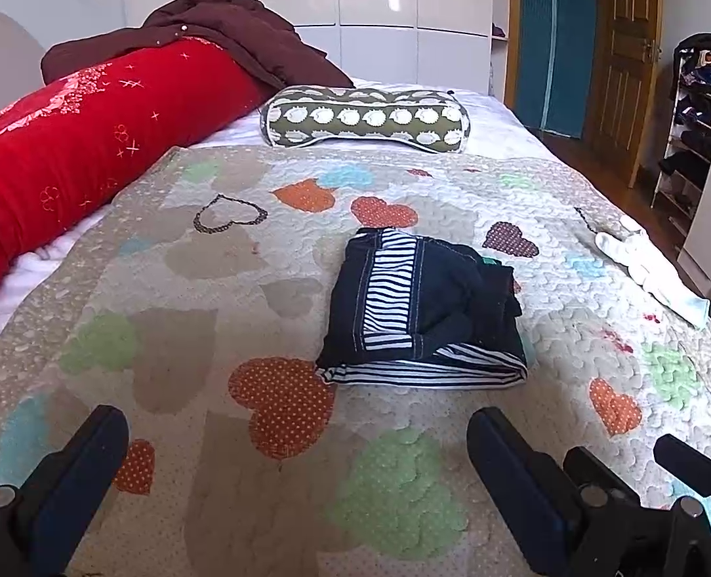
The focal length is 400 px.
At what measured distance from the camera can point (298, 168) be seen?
0.65m

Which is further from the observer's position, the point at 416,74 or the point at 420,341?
the point at 416,74

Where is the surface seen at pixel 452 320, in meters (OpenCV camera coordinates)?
(0.073, 0.024, 0.295)

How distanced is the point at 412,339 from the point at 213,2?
1101 millimetres

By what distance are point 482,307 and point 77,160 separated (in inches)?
21.76

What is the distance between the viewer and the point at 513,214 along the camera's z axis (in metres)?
0.53

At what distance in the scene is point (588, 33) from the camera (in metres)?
2.29

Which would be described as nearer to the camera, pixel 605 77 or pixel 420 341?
pixel 420 341

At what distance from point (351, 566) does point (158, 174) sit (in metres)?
0.67

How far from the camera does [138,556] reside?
0.603ft

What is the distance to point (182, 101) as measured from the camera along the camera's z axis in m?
0.66

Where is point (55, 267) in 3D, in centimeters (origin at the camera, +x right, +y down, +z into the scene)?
(-37.5, -2.7, 40.5)

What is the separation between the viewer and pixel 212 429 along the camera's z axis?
10.37 inches

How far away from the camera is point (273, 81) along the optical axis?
89.1 cm

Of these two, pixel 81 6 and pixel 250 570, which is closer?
pixel 250 570

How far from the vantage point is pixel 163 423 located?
0.26m

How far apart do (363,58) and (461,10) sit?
0.62 meters
